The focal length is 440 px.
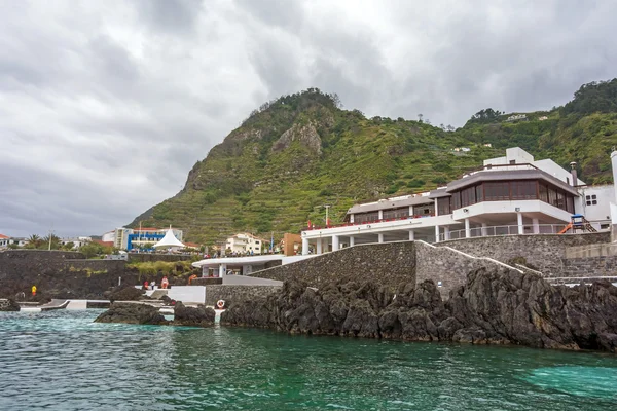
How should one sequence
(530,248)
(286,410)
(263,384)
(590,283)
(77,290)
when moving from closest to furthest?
(286,410), (263,384), (590,283), (530,248), (77,290)

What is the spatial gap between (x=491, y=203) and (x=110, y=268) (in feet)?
185

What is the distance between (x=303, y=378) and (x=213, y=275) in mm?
45315

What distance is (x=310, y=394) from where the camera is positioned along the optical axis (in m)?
13.7

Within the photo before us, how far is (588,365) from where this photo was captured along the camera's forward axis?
59.0 feet

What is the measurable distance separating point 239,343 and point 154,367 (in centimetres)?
702

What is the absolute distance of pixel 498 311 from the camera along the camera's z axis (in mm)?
24172

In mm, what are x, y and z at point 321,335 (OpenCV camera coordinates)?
(823, 8331, 28266)

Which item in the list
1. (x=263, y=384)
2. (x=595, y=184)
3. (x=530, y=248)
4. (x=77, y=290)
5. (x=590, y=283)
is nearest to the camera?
(x=263, y=384)

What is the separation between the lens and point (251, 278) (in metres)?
40.1

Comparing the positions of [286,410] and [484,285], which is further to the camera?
[484,285]

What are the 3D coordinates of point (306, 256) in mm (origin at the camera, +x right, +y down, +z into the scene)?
(-153, 5042, 43719)

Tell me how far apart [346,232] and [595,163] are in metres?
55.0

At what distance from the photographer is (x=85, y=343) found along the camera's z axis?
24.7m

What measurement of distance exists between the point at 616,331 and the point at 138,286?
57330 mm

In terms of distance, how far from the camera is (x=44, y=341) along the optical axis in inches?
999

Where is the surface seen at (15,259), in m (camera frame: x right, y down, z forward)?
(-46.94, 8.66, 70.81)

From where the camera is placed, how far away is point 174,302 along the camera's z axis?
47.0 meters

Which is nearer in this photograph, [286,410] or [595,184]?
[286,410]

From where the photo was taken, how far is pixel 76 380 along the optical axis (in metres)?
15.6

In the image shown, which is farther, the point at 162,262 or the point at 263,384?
the point at 162,262

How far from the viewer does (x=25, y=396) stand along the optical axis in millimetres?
13492

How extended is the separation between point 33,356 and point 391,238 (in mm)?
34424
